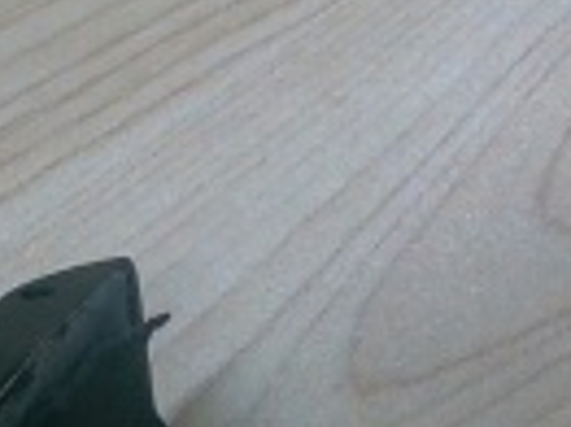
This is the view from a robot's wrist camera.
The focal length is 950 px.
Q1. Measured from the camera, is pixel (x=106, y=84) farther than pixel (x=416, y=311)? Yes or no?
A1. yes

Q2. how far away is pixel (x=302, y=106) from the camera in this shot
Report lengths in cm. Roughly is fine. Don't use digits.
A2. thirteen centimetres

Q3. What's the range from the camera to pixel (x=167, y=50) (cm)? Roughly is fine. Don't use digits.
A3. fourteen centimetres

